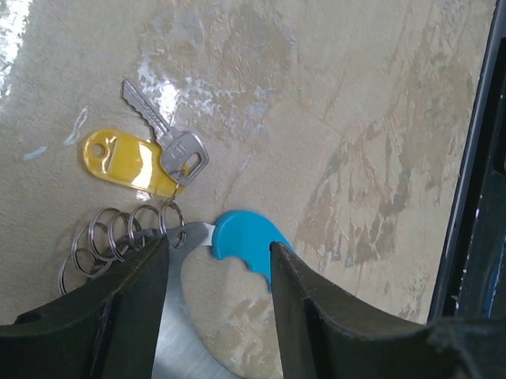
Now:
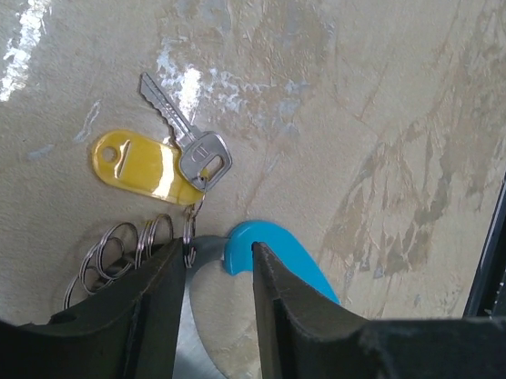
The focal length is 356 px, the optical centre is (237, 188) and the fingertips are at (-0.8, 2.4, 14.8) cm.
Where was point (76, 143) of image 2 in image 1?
[67, 145]
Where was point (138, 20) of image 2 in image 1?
[120, 35]
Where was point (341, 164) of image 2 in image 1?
[309, 162]
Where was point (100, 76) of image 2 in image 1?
[87, 85]
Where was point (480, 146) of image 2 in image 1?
[435, 144]
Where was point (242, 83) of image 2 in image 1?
[215, 89]
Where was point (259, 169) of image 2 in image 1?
[234, 166]
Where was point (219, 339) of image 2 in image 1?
[204, 326]
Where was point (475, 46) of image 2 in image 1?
[423, 55]
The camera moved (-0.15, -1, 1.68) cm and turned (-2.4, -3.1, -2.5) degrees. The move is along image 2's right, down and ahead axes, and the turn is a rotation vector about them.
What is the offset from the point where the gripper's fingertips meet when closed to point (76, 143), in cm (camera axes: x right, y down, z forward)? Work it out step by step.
In image 1: (67, 145)
Lens distortion: small
Without the rotation = (67, 145) rotated by (2.4, 3.1, 2.5) degrees = (91, 124)
Shift in y = 124 - 143 = -19 px
Pixels from centre = 124 - 188 = -64 px
Depth = (focal length * move down - pixels from centre * move ahead) / shift = (356 * (-1) - (-64) * 1.68) / (-19) = (-356 - (-107.52)) / (-19) = -248.48 / (-19) = 13.1 cm
Right of the camera = (x - centre x) * depth / focal length = (76 - 237) * 13.1 / 356 = -5.9 cm
Down from the camera = (y - centre y) * depth / focal length = (143 - 188) * 13.1 / 356 = -1.7 cm
From the fingertips = (right, down, depth) - fingertips = (-5.9, -1.7, 13.1) - (-0.8, 2.4, 14.8) = (-5.1, -4.1, -1.7) cm
Would the fingertips close on that exact spot? no
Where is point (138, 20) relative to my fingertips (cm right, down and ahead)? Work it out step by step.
In image 1: (120, 35)
Lens distortion: small
Without the rotation = (120, 35) rotated by (2.4, 3.1, 2.5) degrees = (146, 15)
Shift in x = 146 - 138 = 8 px, too small to triangulate
Depth: about 13.3 cm
Right of the camera = (x - centre x) * depth / focal length = (138 - 237) * 13.3 / 356 = -3.7 cm
Down from the camera = (y - centre y) * depth / focal length = (20 - 188) * 13.3 / 356 = -6.3 cm
From the fingertips = (right, down, depth) - fingertips = (-3.7, -6.3, 13.3) - (-0.8, 2.4, 14.8) = (-2.9, -8.7, -1.5) cm
Would the fingertips close on that exact spot? no
